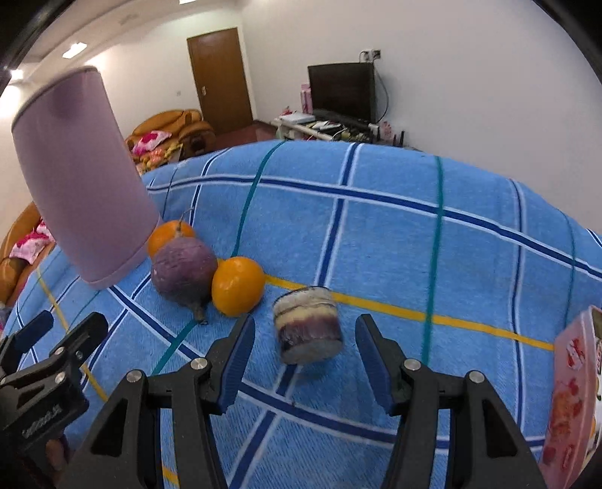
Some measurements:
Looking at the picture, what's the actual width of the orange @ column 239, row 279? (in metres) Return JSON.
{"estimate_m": 0.035}

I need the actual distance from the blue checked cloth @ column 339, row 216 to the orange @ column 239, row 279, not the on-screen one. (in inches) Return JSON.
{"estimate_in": 3.4}

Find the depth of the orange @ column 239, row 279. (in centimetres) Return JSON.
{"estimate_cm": 14.3}

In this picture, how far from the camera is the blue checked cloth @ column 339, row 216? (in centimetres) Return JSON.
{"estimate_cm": 17.2}

